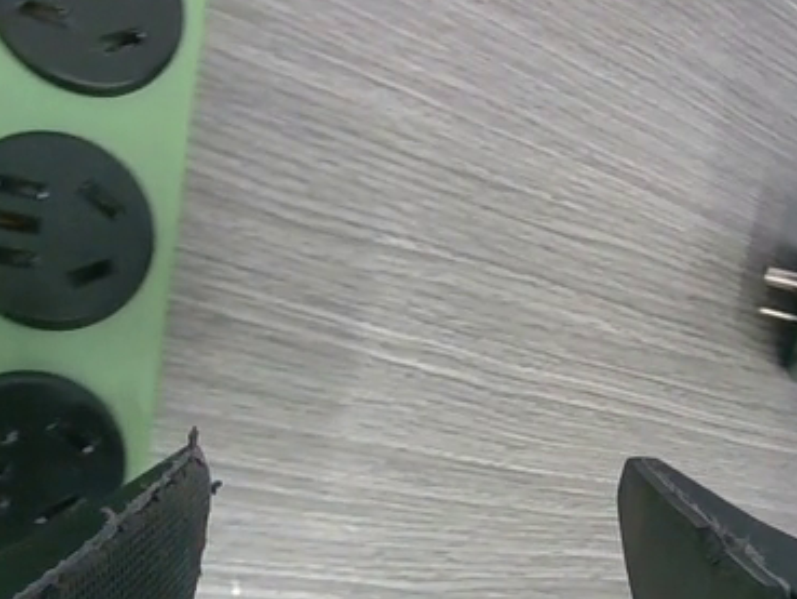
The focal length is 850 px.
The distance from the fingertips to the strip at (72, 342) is 3 in.
